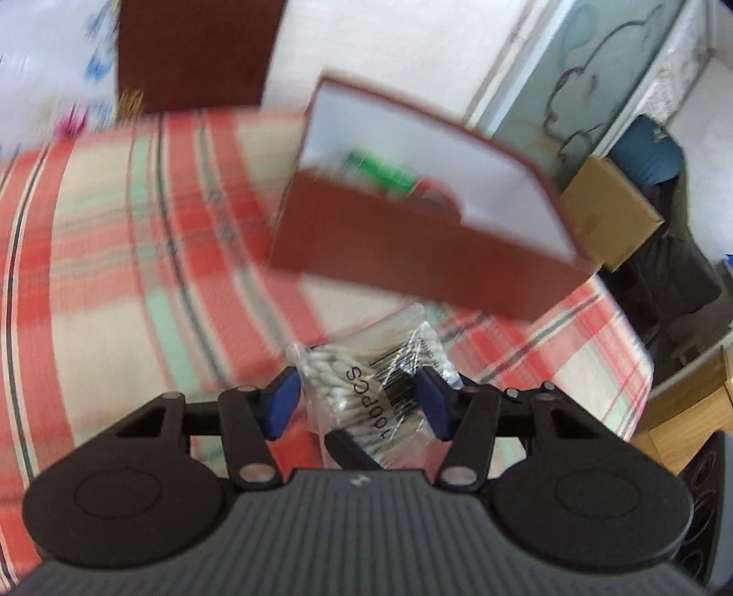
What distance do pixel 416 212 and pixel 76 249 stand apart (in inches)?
9.99

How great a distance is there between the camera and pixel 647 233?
84.7 centimetres

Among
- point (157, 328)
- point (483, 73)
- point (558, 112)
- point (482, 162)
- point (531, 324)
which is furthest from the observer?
point (558, 112)

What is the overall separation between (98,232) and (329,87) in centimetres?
24.4

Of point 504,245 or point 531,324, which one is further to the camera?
point 531,324

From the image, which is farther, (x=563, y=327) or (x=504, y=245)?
(x=563, y=327)

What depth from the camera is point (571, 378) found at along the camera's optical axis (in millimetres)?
290

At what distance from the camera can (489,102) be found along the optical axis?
0.621m

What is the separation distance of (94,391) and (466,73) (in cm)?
73.1

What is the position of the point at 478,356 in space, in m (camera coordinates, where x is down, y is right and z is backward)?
(0.050, 0.101, -0.270)

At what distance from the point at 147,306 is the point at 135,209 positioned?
0.099 metres

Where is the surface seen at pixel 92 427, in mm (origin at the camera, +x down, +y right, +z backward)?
(75, -152, -143)

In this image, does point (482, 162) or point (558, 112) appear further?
point (558, 112)

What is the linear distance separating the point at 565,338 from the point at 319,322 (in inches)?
10.68

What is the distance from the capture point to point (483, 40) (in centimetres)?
48.3

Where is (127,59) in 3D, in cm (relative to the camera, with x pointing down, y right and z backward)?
(-26.2, -25.5, -24.6)

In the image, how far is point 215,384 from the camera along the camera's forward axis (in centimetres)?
18.9

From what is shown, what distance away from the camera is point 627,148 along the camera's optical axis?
997 mm

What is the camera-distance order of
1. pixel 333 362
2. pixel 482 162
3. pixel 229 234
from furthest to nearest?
1. pixel 482 162
2. pixel 229 234
3. pixel 333 362

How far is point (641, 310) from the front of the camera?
1.517 m

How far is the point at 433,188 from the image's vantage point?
372 millimetres

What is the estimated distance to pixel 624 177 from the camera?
1.024m

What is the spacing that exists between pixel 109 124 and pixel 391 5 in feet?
1.369
